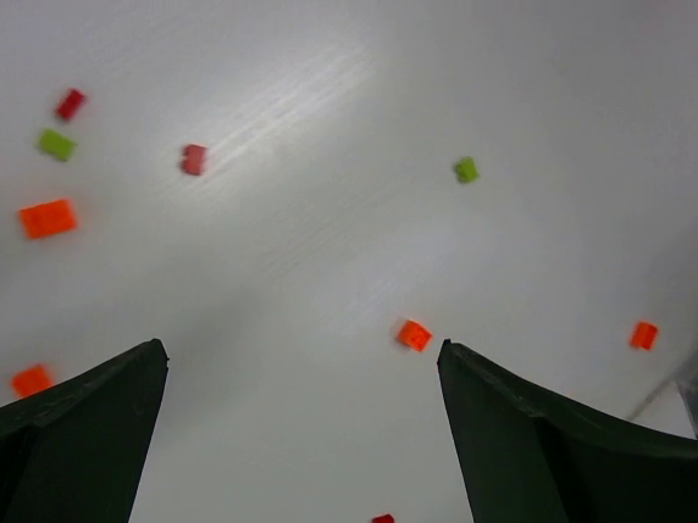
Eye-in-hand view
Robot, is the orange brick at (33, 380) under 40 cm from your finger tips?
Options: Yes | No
Yes
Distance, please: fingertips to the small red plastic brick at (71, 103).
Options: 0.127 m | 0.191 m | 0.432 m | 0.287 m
0.191 m
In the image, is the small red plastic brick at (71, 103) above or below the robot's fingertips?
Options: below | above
above
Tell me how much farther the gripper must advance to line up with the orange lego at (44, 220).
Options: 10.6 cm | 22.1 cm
10.6 cm
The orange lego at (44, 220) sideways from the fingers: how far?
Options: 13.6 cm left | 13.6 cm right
13.6 cm left
